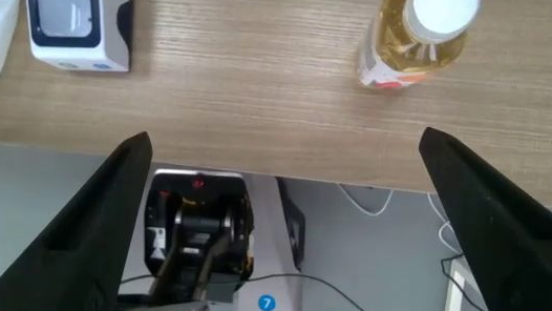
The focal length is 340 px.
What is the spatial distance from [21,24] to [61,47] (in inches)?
4.90

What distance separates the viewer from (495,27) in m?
0.37

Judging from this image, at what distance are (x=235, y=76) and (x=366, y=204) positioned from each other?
2.858ft

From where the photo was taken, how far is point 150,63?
0.41 m

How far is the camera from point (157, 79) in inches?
16.01

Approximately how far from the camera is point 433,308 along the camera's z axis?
3.733 ft

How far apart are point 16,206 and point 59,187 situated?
7.65 inches

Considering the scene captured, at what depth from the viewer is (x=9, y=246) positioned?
47.70 inches

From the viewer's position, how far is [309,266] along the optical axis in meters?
1.17

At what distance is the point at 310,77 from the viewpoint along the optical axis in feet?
1.28

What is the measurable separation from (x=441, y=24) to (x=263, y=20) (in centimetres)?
22.5

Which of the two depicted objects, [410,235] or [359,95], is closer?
[359,95]

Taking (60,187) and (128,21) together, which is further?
(60,187)

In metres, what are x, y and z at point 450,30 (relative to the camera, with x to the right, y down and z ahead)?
(0.107, -0.076, 0.216)

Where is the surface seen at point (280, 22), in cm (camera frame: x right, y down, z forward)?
(0.5, -15.1, 39.2)

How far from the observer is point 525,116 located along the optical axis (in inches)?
14.77

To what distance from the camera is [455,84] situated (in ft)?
1.24

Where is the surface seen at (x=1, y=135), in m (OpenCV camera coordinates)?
(-0.358, -0.027, 0.426)

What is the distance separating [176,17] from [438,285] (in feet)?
3.74

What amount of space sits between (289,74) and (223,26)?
0.314ft

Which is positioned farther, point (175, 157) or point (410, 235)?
point (410, 235)
